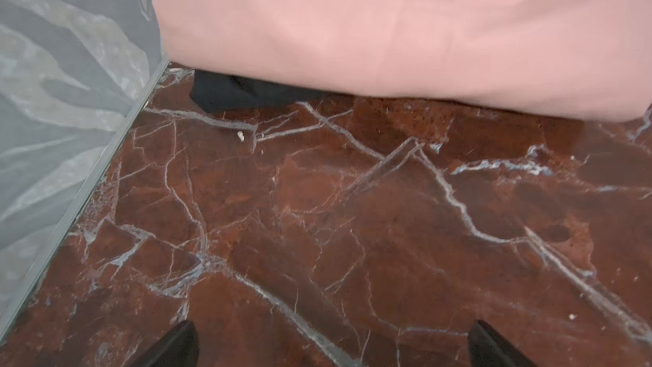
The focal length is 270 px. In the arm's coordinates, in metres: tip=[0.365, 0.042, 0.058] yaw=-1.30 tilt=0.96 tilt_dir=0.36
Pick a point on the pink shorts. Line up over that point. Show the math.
Pink shorts: pixel (410, 29)
Going straight down, the gripper lands at: (346, 339)
Offset right in the image: about 0.045 m
Offset up in the image: about 0.139 m
Image right, in the arm's axes = (cos(yaw), sin(yaw)) = (cos(-1.30), sin(-1.30)) = (0.267, -0.964)
Image up, in the arm's axes = (-sin(yaw), cos(yaw)) = (0.964, 0.267)
Move = offset right * image right + offset up * image up = 0.045 * (0.267, -0.964) + 0.139 * (0.964, 0.267) = (0.146, -0.006) m
Target = tip + move = (0.365, 0.042) + (0.146, -0.006) = (0.511, 0.036) m
Length of the move = sqrt(0.146^2 + (-0.006)^2) = 0.146 m
Already lined up (within 0.02 m)? 0.146 >= 0.02, so no
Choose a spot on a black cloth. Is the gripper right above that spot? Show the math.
Black cloth: pixel (236, 91)
Going straight down, the gripper lands at: (346, 339)
Offset right in the image: about -0.069 m
Offset up in the image: about 0.142 m
Image right, in the arm's axes = (cos(yaw), sin(yaw)) = (cos(-1.30), sin(-1.30)) = (0.267, -0.964)
Image up, in the arm's axes = (-sin(yaw), cos(yaw)) = (0.964, 0.267)
Move = offset right * image right + offset up * image up = -0.069 * (0.267, -0.964) + 0.142 * (0.964, 0.267) = (0.118, 0.104) m
Target = tip + move = (0.365, 0.042) + (0.118, 0.104) = (0.483, 0.146) m
Length of the move = sqrt(0.118^2 + 0.104^2) = 0.157 m
Lined up (within 0.02 m)? 0.157 >= 0.02, so no
